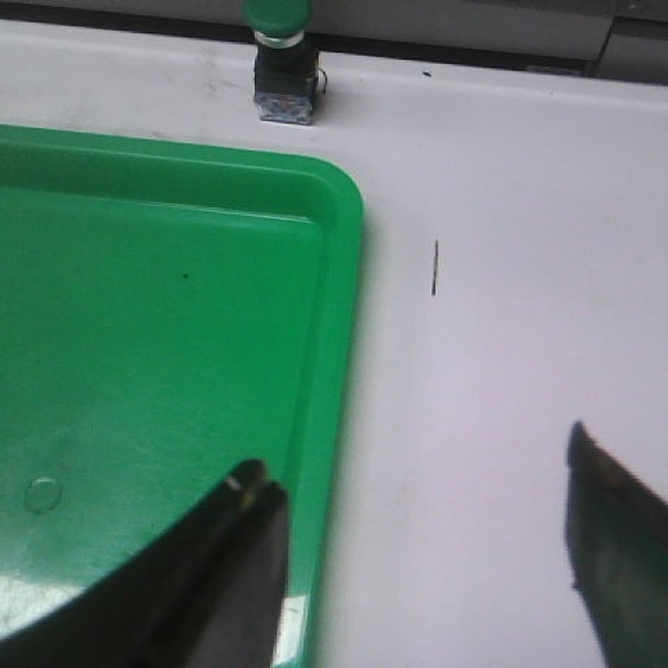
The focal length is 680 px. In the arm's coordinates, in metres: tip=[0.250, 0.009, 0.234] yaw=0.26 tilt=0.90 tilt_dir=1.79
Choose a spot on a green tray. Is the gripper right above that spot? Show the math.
Green tray: at (160, 285)
Where the gripper would land: (402, 644)
Error right in the image ≈ -0.129 m
Error up in the image ≈ 0.173 m
Image right, in the arm's axes = (cos(yaw), sin(yaw)) = (cos(0.26), sin(0.26)) = (0.966, 0.257)
Image up, in the arm's axes = (-sin(yaw), cos(yaw)) = (-0.257, 0.966)
Move = error right * image right + error up * image up = -0.129 * (0.966, 0.257) + 0.173 * (-0.257, 0.966) = (-0.169, 0.134) m
Goal = tip + move = (0.250, 0.009) + (-0.169, 0.134) = (0.081, 0.143) m
Distance to move = sqrt((-0.169)^2 + 0.134^2) = 0.216 m
Lined up (within 0.02 m)? 0.216 >= 0.02, so no
